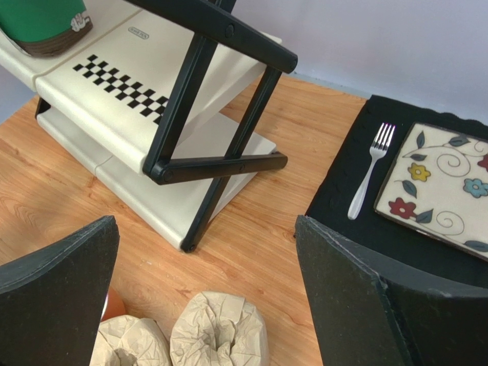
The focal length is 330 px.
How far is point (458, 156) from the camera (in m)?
0.532
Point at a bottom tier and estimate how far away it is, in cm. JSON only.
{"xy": [164, 204], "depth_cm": 54.6}
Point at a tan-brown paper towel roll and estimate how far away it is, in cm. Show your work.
Pixel: (219, 341)
Opposite edges: (172, 330), (265, 330)
Apparent size = 265 − 172 = 93 px
Actual size ≈ 9.8 cm
Depth = focal length × actual size / apparent size = 330 × 9.8 / 93 = 34.8 cm
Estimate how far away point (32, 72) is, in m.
0.449
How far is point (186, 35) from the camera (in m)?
0.452
